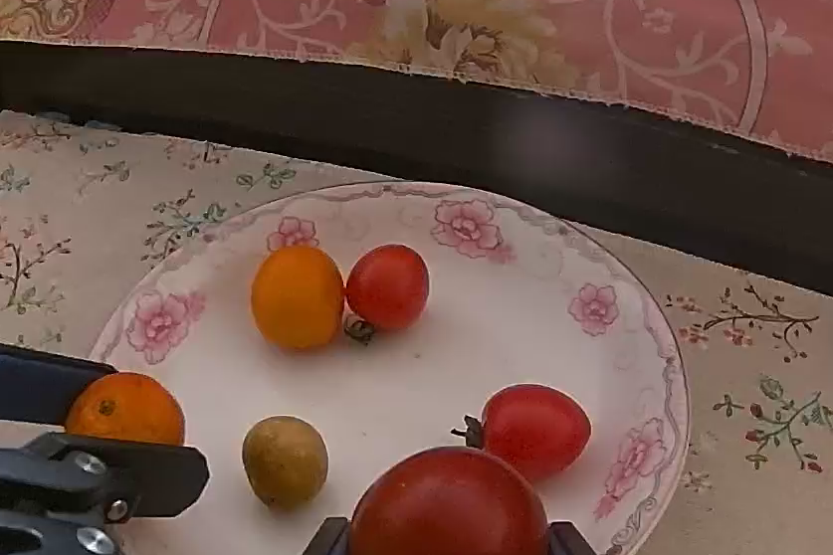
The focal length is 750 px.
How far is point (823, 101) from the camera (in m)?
0.24
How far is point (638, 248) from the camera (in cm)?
29.2
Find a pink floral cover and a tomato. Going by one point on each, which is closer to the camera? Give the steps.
Pink floral cover: pixel (794, 4), depth ≈ 22.5 cm
Tomato: pixel (451, 529), depth ≈ 12.3 cm
Comparison: 12.3 < 22.5
Answer: tomato
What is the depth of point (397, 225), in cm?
27.3
